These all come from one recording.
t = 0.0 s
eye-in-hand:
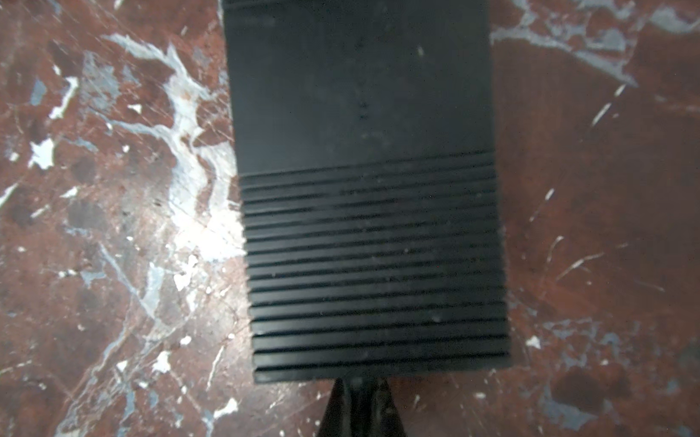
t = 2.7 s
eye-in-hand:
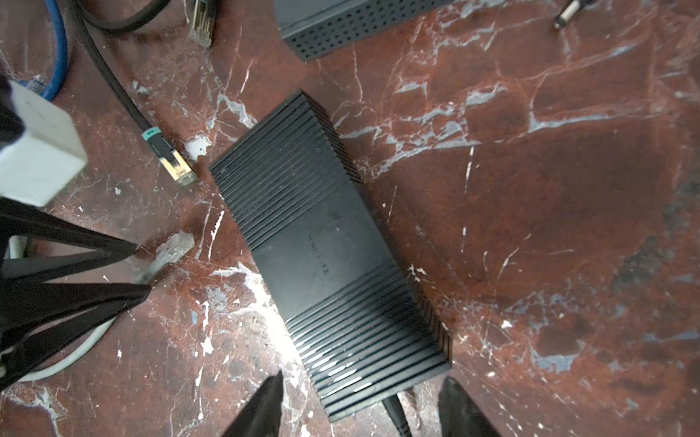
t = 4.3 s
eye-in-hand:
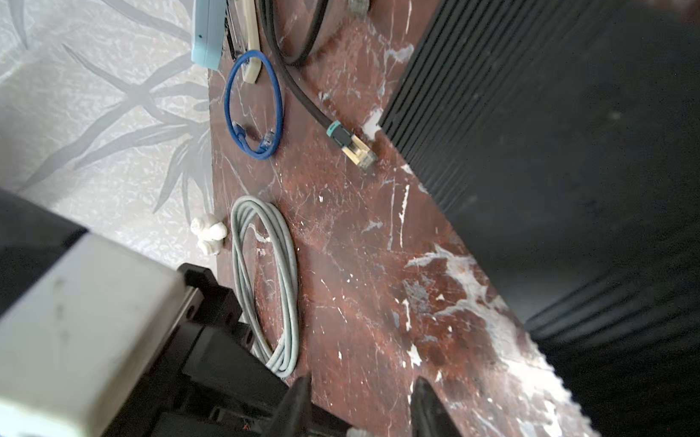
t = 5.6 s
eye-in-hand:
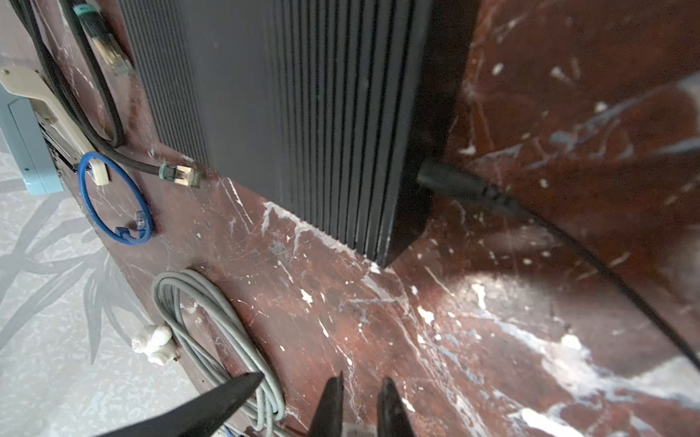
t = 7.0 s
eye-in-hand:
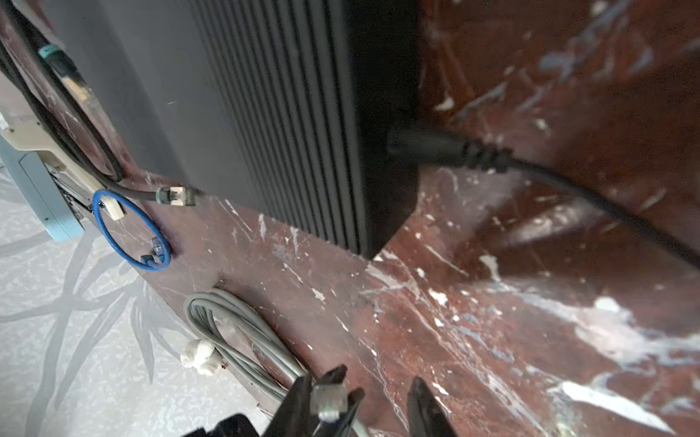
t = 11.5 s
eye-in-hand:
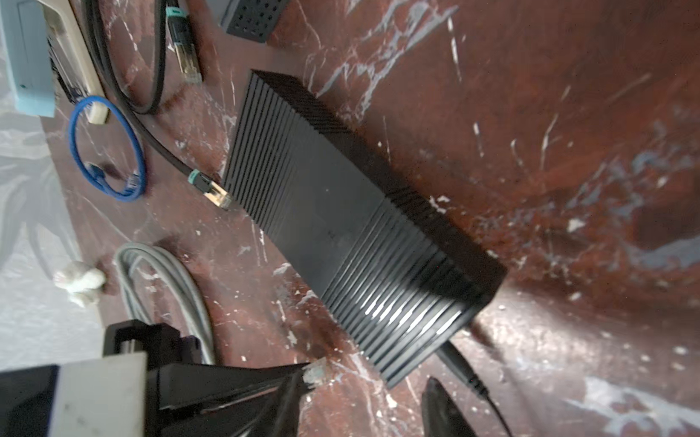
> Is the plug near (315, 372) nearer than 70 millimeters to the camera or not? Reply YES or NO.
NO
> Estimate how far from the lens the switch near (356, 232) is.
~122 millimeters
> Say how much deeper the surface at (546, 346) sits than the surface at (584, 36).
~23 millimeters
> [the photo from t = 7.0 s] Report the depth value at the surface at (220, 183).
~108 millimeters
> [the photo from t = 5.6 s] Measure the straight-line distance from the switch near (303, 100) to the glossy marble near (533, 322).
~100 millimeters
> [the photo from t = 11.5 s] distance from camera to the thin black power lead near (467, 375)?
~115 millimeters
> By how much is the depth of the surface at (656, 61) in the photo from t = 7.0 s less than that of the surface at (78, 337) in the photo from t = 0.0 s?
59 millimeters
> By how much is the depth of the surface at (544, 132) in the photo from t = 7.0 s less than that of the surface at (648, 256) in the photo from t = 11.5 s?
25 millimeters
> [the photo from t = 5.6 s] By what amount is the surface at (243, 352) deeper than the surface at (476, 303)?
~155 millimeters
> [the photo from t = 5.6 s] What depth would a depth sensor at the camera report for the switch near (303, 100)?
~84 millimeters
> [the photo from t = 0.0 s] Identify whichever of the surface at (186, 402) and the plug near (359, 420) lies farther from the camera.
the surface at (186, 402)
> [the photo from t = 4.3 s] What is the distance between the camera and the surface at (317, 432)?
~118 millimeters
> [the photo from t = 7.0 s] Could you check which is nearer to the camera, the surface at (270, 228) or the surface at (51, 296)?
the surface at (270, 228)
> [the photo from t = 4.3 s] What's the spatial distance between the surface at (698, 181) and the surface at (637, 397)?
~44 millimeters
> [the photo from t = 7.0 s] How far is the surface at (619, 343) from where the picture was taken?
~79 millimeters
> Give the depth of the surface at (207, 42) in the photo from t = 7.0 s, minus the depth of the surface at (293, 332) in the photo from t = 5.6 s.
-140 millimeters
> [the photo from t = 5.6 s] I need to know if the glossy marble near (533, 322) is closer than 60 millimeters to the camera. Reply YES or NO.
NO
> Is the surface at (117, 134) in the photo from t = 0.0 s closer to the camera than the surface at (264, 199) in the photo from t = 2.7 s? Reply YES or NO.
YES
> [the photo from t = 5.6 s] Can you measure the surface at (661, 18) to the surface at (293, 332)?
~220 millimeters
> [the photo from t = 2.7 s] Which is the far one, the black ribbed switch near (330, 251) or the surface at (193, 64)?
the surface at (193, 64)
